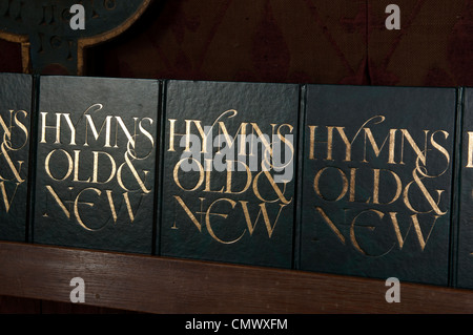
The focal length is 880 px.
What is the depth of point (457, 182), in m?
0.935
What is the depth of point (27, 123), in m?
1.049
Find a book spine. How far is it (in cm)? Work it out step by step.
Pixel: (456, 188)
Opposite edges: (454, 287), (460, 87)
Span in the image = √((460 - 454)² + (287 - 87)²) = 200 px
Actual span ≈ 21.1 cm
Depth = focal length × actual span / span in the image = 880 × 21.1 / 200 = 92.8 cm
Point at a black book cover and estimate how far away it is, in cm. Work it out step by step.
Pixel: (377, 182)
Opposite edges: (375, 276), (379, 87)
Span in the image = √((379 - 375)² + (276 - 87)²) = 189 px
Actual span ≈ 20.4 cm
Depth = focal length × actual span / span in the image = 880 × 20.4 / 189 = 95.0 cm
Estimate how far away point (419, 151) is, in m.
0.942
